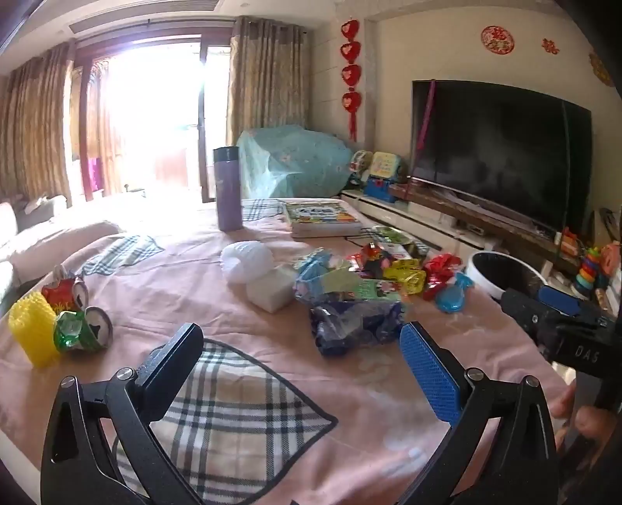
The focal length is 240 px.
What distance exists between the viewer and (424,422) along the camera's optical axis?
15.1 centimetres

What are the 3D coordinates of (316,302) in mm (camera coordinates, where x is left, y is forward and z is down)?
(-18, 248, 49)

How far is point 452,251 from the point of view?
3.659 ft

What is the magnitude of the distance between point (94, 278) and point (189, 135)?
3.523 m

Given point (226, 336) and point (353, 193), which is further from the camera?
point (353, 193)

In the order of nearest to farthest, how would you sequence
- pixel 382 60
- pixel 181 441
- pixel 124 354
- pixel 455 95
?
pixel 181 441, pixel 124 354, pixel 455 95, pixel 382 60

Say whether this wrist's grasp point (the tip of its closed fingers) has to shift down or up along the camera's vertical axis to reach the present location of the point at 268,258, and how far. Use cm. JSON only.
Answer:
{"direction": "up", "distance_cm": 3.1}

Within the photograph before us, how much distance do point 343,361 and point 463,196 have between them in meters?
1.426

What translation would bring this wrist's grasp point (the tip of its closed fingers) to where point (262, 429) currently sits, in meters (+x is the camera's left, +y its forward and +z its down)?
(0.030, 0.027, 0.108)

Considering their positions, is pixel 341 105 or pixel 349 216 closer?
pixel 349 216

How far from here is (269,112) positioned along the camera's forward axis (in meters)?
2.266

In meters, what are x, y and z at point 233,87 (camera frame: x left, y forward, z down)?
(0.656, 1.916, -1.682)

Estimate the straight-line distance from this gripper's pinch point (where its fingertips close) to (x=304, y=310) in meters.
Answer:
0.177

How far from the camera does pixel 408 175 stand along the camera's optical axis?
155.3 cm

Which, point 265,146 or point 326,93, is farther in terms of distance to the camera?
point 326,93

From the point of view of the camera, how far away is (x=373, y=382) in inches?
7.86

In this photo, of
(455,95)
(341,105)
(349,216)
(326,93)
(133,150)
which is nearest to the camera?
(349,216)

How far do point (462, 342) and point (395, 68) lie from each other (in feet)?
6.767

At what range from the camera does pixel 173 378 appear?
71 mm

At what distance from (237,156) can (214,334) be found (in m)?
0.406

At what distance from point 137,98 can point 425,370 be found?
403.3 cm

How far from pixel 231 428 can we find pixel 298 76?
2993 millimetres

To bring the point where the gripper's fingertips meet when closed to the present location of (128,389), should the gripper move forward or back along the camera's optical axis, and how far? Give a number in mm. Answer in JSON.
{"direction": "back", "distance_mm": 77}

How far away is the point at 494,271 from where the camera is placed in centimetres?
41.3

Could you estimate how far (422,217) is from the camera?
1299 millimetres

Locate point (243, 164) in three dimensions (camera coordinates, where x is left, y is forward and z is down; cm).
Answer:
(51.8, 209.9, -84.9)

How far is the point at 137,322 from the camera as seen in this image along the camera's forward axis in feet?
0.833
